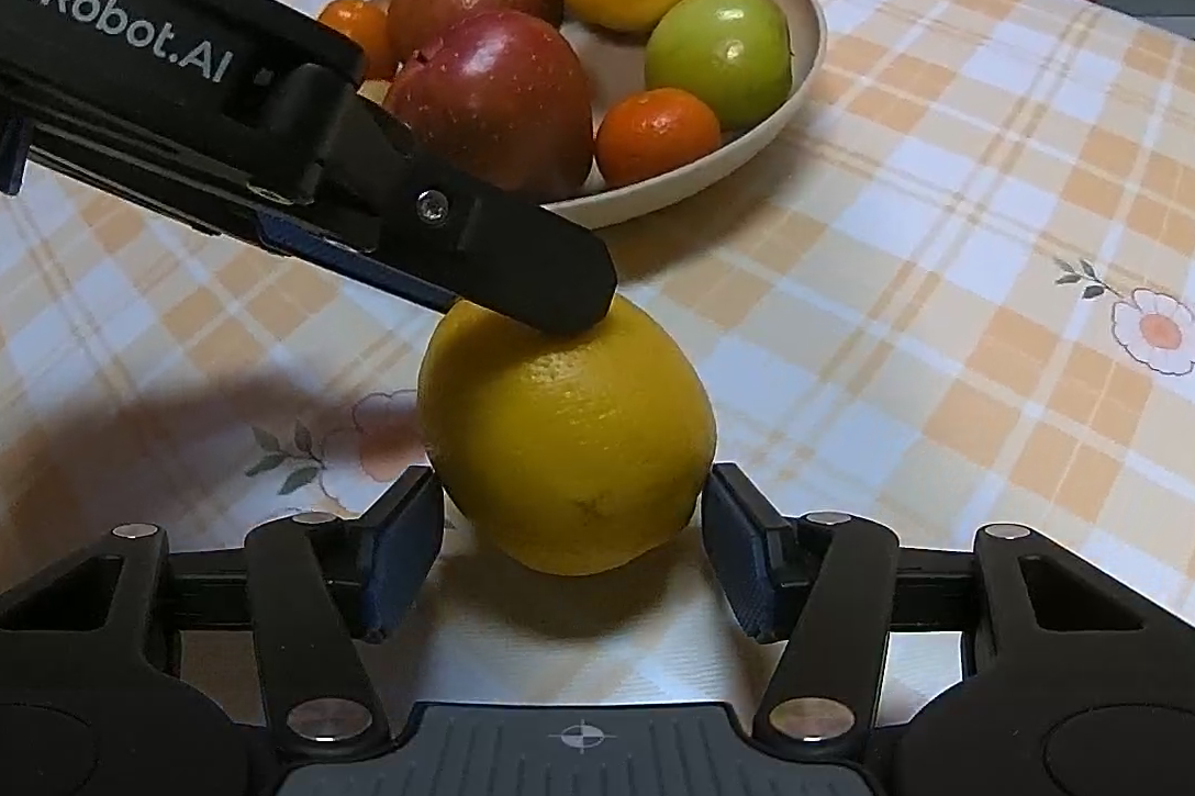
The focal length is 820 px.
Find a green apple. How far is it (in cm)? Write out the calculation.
Pixel: (722, 47)
Edges: (661, 18), (791, 86)
Span in the image = sqrt((791 - 661)^2 + (86 - 18)^2) = 147 px
Real span: about 4.6 cm
Distance from the camera = focal length * real span / span in the image = 820 * 4.6 / 147 = 25.7 cm
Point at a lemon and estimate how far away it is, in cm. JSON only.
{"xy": [576, 449], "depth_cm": 12.2}
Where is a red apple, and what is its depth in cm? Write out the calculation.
Pixel: (497, 97)
Edges: (421, 47), (592, 147)
Span in the image = sqrt((592 - 421)^2 + (147 - 47)^2) = 198 px
Real span: about 5.5 cm
Distance from the camera = focal length * real span / span in the image = 820 * 5.5 / 198 = 22.8 cm
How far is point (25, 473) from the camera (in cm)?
21.5
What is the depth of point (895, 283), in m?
0.214
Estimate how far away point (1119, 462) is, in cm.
16.1
